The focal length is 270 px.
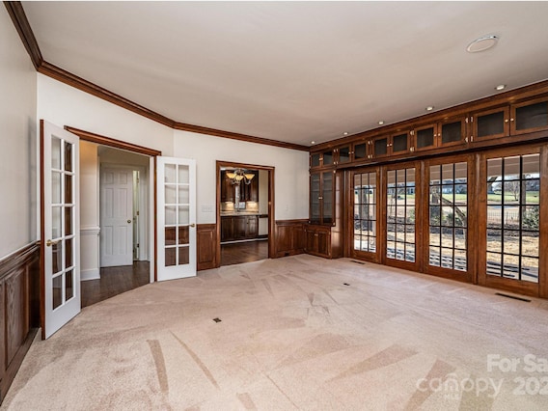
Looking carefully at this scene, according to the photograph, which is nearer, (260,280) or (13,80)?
(13,80)

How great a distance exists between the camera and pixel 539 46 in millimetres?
2518

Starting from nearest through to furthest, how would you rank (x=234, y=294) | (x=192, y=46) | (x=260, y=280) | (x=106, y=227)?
(x=192, y=46), (x=234, y=294), (x=260, y=280), (x=106, y=227)

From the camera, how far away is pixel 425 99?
3815 millimetres

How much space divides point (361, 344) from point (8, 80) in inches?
145

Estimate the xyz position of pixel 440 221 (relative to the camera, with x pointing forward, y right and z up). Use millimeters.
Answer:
(4600, 2896, -278)

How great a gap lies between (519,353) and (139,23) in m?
4.33

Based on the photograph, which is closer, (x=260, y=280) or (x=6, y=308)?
(x=6, y=308)

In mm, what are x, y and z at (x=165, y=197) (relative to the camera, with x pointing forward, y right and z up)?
(4698, -1891, 142)

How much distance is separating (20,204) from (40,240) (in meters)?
0.51

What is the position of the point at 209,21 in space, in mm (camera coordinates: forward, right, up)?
(2216, -528, 1517)

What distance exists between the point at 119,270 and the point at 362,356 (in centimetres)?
481

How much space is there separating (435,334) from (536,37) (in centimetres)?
291

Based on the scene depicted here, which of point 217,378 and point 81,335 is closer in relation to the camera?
point 217,378

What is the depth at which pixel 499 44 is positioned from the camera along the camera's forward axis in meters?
2.48

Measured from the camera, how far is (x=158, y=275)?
4.54m

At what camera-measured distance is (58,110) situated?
10.1 ft

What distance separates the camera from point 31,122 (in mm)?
2698

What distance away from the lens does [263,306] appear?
3.42 m

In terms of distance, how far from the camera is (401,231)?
17.1 ft

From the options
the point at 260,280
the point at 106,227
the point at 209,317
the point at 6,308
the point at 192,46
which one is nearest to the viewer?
the point at 6,308

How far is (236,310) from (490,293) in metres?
3.58

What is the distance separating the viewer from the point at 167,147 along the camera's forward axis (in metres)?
4.84
